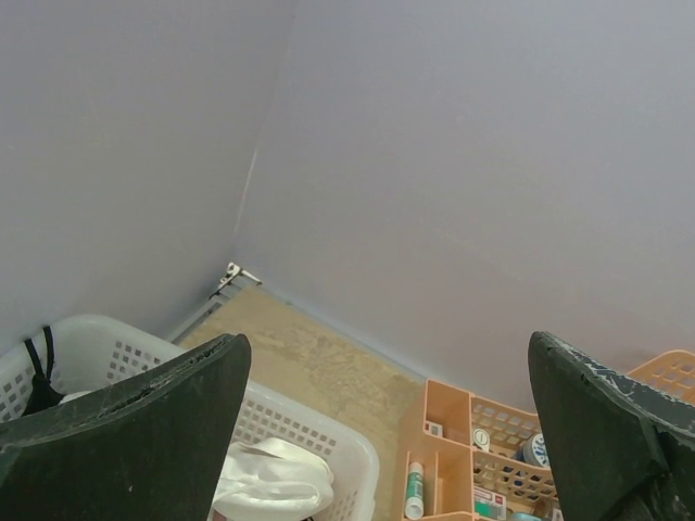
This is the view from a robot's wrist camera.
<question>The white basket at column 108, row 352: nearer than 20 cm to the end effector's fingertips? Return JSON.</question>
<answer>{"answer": false}</answer>
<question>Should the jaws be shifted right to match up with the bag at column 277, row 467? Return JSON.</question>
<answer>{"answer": false}</answer>
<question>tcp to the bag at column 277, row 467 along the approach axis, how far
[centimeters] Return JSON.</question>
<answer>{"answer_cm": 7.1}</answer>
